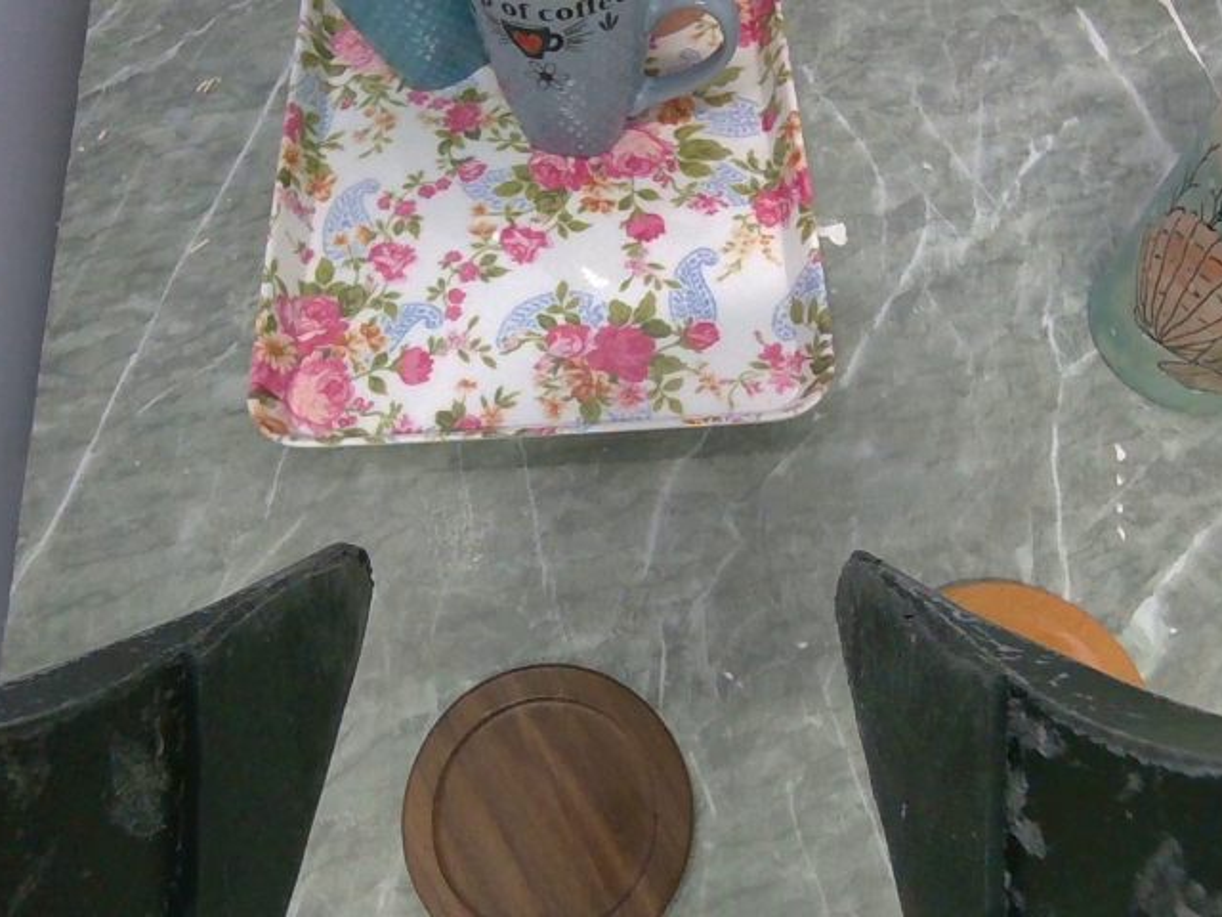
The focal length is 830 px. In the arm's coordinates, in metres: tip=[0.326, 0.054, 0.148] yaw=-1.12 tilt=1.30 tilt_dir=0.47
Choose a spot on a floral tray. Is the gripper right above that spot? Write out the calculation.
Floral tray: pixel (518, 291)
Where the gripper would land: (634, 680)
Error right in the picture ~ -0.047 m
Error up in the picture ~ 0.149 m
Picture right, in the arm's axes = (cos(yaw), sin(yaw)) = (cos(-1.12), sin(-1.12)) = (0.436, -0.900)
Picture up, in the arm's axes = (-sin(yaw), cos(yaw)) = (0.900, 0.436)
Move = error right * picture right + error up * picture up = -0.047 * (0.436, -0.900) + 0.149 * (0.900, 0.436) = (0.114, 0.107) m
Target = tip + move = (0.326, 0.054) + (0.114, 0.107) = (0.440, 0.161) m
Length of the move = sqrt(0.114**2 + 0.107**2) = 0.156 m
Lined up (within 0.02 m)? 0.156 >= 0.02, so no
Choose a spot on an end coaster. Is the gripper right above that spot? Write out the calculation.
End coaster: pixel (547, 797)
Where the gripper would land: (634, 680)
Error right in the picture ~ -0.026 m
Error up in the picture ~ -0.036 m
Picture right, in the arm's axes = (cos(yaw), sin(yaw)) = (cos(-1.12), sin(-1.12)) = (0.436, -0.900)
Picture up, in the arm's axes = (-sin(yaw), cos(yaw)) = (0.900, 0.436)
Move = error right * picture right + error up * picture up = -0.026 * (0.436, -0.900) + (-0.036) * (0.900, 0.436) = (-0.044, 0.008) m
Target = tip + move = (0.326, 0.054) + (-0.044, 0.008) = (0.282, 0.062) m
Length of the move = sqrt((-0.044)**2 + 0.008**2) = 0.045 m
Lined up (within 0.02 m)? 0.045 >= 0.02, so no
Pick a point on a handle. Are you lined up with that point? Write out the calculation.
Handle: pixel (665, 86)
Where the gripper would land: (634, 680)
Error right in the picture ~ 0.012 m
Error up in the picture ~ 0.221 m
Picture right, in the arm's axes = (cos(yaw), sin(yaw)) = (cos(-1.12), sin(-1.12)) = (0.436, -0.900)
Picture up, in the arm's axes = (-sin(yaw), cos(yaw)) = (0.900, 0.436)
Move = error right * picture right + error up * picture up = 0.012 * (0.436, -0.900) + 0.221 * (0.900, 0.436) = (0.204, 0.086) m
Target = tip + move = (0.326, 0.054) + (0.204, 0.086) = (0.530, 0.140) m
Length of the move = sqrt(0.204**2 + 0.086**2) = 0.221 m
Lined up (within 0.02 m)? 0.221 >= 0.02, so no
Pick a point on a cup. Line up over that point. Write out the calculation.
Cup: pixel (569, 46)
Where the gripper would land: (634, 680)
Error right in the picture ~ -0.020 m
Error up in the picture ~ 0.200 m
Picture right, in the arm's axes = (cos(yaw), sin(yaw)) = (cos(-1.12), sin(-1.12)) = (0.436, -0.900)
Picture up, in the arm's axes = (-sin(yaw), cos(yaw)) = (0.900, 0.436)
Move = error right * picture right + error up * picture up = -0.020 * (0.436, -0.900) + 0.200 * (0.900, 0.436) = (0.171, 0.105) m
Target = tip + move = (0.326, 0.054) + (0.171, 0.105) = (0.497, 0.159) m
Length of the move = sqrt(0.171**2 + 0.105**2) = 0.201 m
Lined up already (within 0.02 m)? 0.201 >= 0.02, so no
